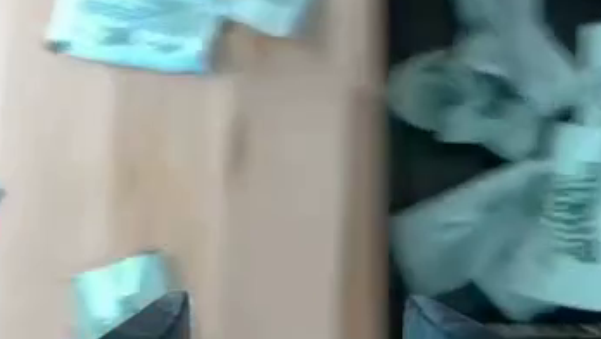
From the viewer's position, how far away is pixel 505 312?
0.619 feet

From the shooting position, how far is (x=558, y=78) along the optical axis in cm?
19.8

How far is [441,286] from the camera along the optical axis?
0.189 metres

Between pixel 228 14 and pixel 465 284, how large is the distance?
0.128 metres

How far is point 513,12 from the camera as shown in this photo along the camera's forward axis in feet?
0.674

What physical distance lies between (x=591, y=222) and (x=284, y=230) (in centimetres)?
10.0

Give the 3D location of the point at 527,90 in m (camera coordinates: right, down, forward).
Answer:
(0.072, -0.025, 0.189)

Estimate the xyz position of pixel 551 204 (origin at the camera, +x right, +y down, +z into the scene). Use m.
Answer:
(0.080, 0.012, 0.186)

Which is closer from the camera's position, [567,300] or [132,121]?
[567,300]

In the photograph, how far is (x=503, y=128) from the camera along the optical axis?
7.45 inches

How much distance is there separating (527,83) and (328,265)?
0.293ft

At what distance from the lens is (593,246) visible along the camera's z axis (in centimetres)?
17.5

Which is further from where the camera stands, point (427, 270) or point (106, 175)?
point (106, 175)

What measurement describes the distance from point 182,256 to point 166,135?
4.6 centimetres

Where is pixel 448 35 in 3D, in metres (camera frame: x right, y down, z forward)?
(0.052, -0.047, 0.212)

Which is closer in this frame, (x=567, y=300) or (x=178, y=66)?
(x=567, y=300)

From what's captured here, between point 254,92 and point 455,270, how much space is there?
9.6 cm

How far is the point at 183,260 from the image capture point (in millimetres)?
204

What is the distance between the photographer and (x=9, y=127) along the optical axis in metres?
0.211

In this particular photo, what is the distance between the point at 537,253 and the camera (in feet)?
0.590

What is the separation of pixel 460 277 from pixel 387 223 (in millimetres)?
33
